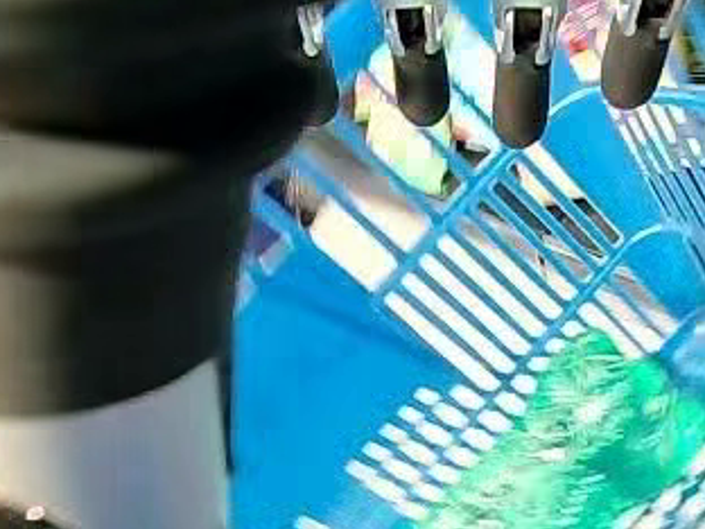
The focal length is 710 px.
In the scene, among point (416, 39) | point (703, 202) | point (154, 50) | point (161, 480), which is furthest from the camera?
point (703, 202)

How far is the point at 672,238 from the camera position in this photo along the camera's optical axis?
305mm

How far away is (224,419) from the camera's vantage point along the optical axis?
0.282 feet

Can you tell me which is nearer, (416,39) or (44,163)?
(44,163)

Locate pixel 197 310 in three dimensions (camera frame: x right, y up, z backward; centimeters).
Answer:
(-1.5, -0.4, -7.0)

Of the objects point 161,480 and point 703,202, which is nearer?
point 161,480

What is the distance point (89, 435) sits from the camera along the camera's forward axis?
0.072 metres

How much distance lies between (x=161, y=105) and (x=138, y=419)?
0.034 metres

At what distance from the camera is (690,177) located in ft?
0.861

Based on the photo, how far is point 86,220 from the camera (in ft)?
0.186

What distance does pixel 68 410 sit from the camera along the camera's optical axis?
0.226 ft

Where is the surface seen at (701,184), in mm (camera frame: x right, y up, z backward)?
(130, 30, -258)

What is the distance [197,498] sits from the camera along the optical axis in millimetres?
84

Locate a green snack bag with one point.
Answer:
[500,523]

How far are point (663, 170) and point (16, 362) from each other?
0.261m

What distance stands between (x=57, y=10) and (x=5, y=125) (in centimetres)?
1.0

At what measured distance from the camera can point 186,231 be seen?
0.063 meters
